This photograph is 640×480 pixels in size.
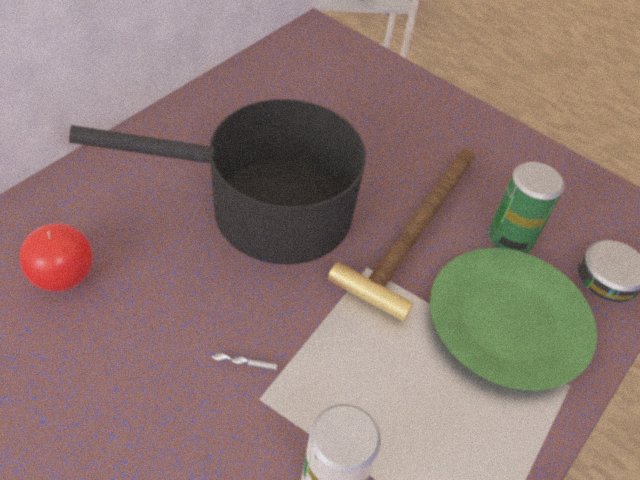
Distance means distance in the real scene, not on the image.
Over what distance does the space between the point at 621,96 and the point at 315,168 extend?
1.724 m

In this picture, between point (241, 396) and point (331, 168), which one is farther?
point (331, 168)

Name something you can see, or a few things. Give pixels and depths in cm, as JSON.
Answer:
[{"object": "can", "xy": [342, 444], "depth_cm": 62.4}, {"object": "pot", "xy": [270, 171], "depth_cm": 100.0}]

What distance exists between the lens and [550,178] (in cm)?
87.2

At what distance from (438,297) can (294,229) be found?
0.204m

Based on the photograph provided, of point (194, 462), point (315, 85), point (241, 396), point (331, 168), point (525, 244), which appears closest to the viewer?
point (194, 462)

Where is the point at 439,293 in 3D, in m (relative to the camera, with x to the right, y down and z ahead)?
(0.153, 0.068, 0.875)

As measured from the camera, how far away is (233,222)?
0.869 meters

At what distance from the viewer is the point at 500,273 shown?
0.913 metres

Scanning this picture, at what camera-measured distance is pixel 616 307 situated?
0.905 metres

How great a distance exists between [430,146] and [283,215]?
352 mm

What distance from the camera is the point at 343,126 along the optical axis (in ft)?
3.033

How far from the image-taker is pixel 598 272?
0.895 m

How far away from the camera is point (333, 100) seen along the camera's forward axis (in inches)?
44.12

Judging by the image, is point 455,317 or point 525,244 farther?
point 525,244

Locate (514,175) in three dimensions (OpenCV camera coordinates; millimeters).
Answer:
(249, -82, 874)

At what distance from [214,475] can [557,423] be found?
39.4 cm

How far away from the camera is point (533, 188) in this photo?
0.858 meters
